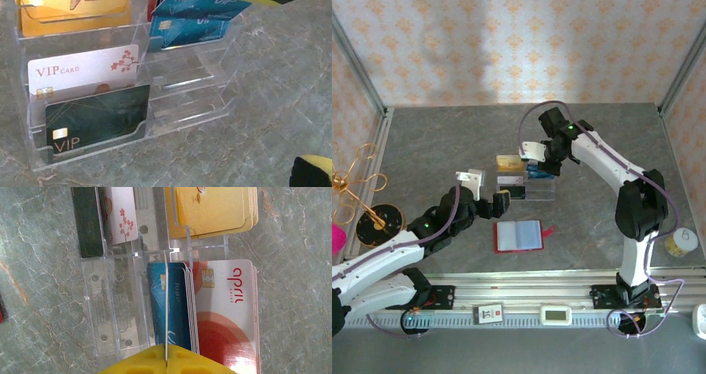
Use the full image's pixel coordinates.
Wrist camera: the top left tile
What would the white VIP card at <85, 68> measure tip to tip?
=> 84 mm
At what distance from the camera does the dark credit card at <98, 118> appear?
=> 257 mm
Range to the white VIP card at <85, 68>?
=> 246 mm
